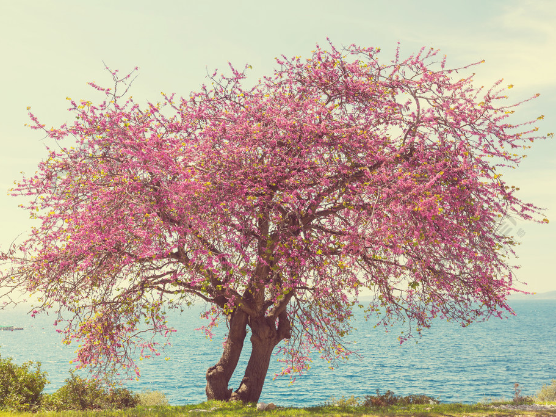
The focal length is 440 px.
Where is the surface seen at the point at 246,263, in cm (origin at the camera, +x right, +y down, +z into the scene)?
(-97, 169, 1364)

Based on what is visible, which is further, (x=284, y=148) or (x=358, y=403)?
(x=358, y=403)

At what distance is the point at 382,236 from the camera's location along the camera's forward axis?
11.7 meters

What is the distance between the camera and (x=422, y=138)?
47.1 feet

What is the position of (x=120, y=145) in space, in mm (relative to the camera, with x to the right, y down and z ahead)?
(-4923, -1969, 13909)

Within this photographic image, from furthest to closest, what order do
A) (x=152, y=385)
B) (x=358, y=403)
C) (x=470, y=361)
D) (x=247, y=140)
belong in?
(x=470, y=361), (x=152, y=385), (x=358, y=403), (x=247, y=140)

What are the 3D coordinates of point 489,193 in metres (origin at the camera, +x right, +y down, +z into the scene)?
(6.30, -0.46, 13.06)

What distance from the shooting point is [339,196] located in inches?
566

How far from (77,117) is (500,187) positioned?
13.5 meters

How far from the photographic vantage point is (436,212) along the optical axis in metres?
11.3

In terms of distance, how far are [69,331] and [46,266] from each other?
2242 mm

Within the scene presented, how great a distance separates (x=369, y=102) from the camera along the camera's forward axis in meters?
15.3

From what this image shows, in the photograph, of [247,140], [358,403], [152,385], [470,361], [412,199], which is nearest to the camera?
[412,199]

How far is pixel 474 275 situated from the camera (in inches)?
548

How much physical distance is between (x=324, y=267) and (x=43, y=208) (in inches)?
373

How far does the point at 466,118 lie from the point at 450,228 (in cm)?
376

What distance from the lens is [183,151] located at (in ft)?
45.8

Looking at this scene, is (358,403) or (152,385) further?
(152,385)

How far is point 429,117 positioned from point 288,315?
935 cm

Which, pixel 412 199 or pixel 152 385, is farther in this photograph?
pixel 152 385

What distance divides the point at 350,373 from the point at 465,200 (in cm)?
4867

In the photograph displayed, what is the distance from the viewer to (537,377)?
55.5 meters

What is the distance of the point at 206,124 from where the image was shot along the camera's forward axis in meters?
16.2
